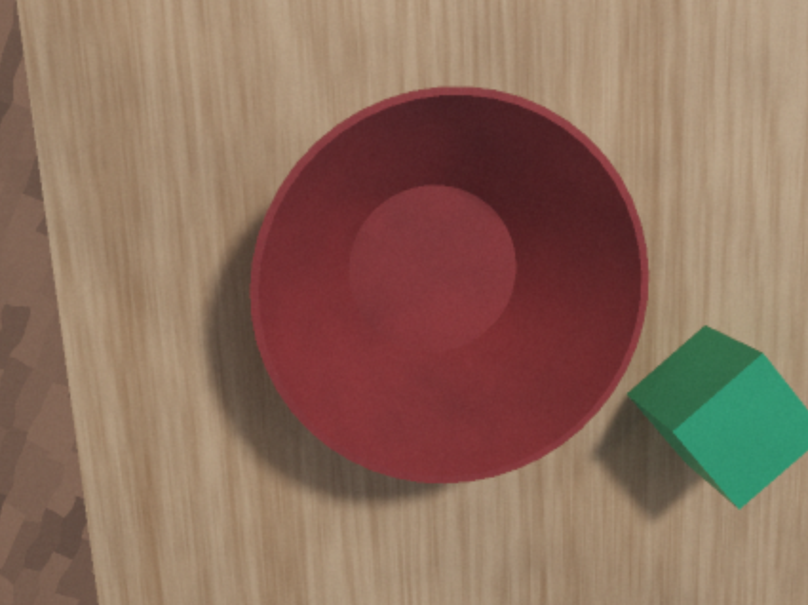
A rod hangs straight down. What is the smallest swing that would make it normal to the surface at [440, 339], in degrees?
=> ~0°.
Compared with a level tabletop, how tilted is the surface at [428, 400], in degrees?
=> ~55°.
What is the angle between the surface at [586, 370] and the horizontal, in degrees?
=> ~59°.
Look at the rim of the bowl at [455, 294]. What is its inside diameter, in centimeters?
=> ~14.8 cm.
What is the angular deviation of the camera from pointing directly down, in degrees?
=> ~14°.
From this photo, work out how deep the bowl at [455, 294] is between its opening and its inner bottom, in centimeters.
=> ~5.5 cm.
